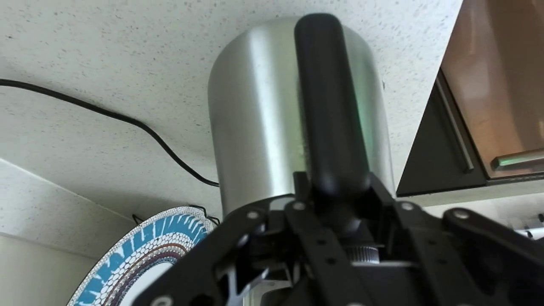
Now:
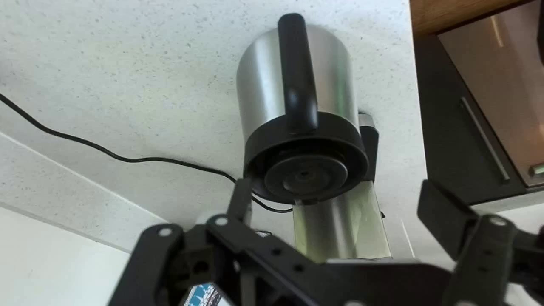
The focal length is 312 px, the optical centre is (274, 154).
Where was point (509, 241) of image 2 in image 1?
on the gripper
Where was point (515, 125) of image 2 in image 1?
[484, 112]
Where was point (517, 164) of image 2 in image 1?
[481, 154]
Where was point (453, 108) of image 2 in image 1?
hidden
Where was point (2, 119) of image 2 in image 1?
out of view
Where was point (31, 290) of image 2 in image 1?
out of view
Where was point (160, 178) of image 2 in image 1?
[31, 120]
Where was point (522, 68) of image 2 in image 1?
[497, 52]
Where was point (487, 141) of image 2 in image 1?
[455, 125]
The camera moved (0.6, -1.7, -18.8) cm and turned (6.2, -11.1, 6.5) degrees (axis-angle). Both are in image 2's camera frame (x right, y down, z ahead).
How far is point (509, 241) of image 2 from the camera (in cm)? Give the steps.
In image 1: it moves with the camera, so can't triangulate
Estimated depth ≈ 10.2 cm
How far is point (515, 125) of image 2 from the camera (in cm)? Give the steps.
In image 1: (484, 112)
Lens distortion: small
Corrected for the turn = (484, 112) rotated by (-6.2, 11.1, -6.5) degrees = (577, 111)
Shift in x = 577 - 515 = 62 px
Pixels from centre = 577 - 274 = 303 px
Depth = (focal length · move right - pixels from centre · move ahead) / shift = (312 · 0.6 - 303 · (-18.8)) / 62 = (187.2 - (-5696.4)) / 62 = 5883.6 / 62 = 94.9 cm
